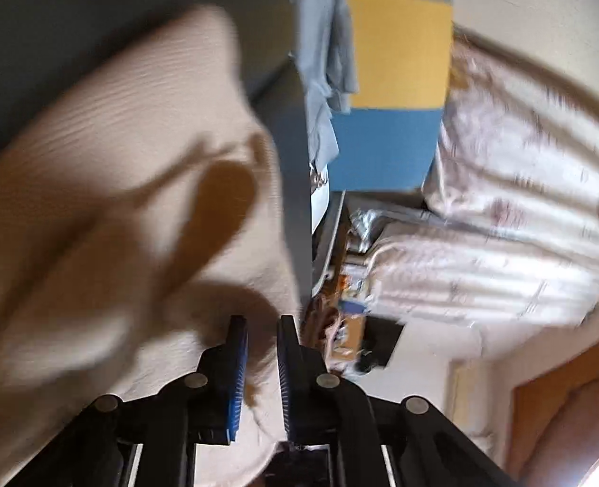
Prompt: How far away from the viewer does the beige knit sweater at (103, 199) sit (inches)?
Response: 2.9 inches

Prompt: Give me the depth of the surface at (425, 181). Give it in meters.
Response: 1.193 meters

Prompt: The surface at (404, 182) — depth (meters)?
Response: 1.111 meters

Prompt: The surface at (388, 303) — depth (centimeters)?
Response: 193.4 centimeters

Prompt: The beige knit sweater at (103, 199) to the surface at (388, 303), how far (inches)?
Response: 79.7 inches

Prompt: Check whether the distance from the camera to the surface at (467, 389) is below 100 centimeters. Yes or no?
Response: no

